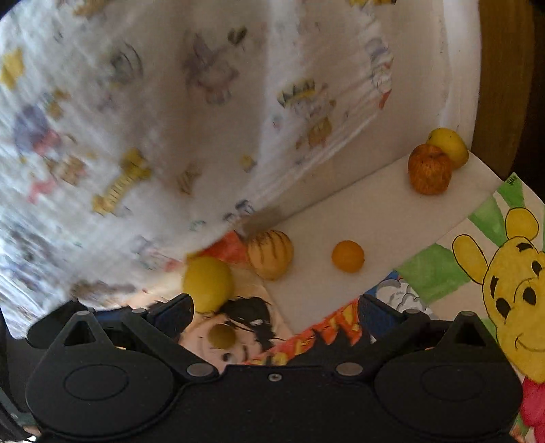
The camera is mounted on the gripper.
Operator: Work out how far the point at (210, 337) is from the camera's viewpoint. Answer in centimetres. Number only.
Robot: 24.9
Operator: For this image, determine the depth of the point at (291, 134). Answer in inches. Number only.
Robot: 8.5
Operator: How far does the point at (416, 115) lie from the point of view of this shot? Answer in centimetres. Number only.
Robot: 29.5
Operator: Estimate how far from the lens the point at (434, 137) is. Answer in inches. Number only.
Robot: 11.0
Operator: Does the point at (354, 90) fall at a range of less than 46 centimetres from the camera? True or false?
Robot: true
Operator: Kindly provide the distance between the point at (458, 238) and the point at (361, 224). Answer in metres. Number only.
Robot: 0.123
